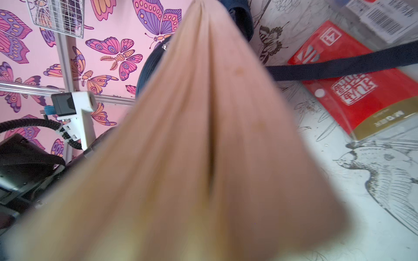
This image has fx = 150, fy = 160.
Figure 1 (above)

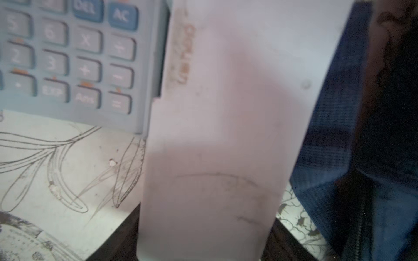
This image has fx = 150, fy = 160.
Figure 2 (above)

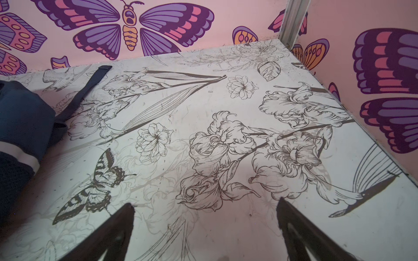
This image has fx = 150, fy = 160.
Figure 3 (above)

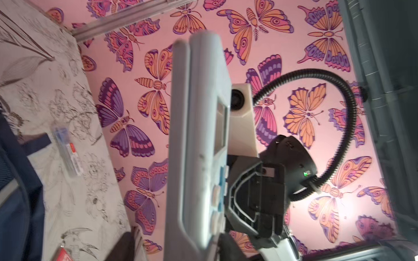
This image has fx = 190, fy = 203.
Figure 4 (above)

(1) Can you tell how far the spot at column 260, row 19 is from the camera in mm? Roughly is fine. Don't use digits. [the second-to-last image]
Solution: Three hundred sixty-five millimetres.
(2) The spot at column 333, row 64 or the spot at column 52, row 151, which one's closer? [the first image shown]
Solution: The spot at column 333, row 64.
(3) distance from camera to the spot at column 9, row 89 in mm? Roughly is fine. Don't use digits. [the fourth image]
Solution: Three hundred eight millimetres.
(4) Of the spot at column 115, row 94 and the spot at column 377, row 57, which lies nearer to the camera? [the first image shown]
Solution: The spot at column 377, row 57.
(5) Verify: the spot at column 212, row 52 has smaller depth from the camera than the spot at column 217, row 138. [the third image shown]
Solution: No.
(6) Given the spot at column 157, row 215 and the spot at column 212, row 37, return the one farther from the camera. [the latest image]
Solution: The spot at column 157, row 215.
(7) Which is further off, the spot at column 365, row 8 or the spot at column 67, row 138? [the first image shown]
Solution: The spot at column 67, row 138.
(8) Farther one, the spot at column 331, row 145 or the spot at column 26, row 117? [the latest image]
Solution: The spot at column 331, row 145.
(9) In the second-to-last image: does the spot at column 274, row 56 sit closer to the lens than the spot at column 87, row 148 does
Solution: No.
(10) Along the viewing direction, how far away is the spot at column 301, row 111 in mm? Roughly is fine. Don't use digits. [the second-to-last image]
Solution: Two hundred thirty-five millimetres.
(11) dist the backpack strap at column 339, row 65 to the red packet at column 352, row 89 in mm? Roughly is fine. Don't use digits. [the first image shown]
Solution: Thirty-eight millimetres.
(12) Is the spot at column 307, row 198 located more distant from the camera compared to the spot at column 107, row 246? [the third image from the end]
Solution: Yes.
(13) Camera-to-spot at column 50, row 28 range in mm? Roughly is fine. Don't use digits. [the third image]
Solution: Three hundred thirty-one millimetres.
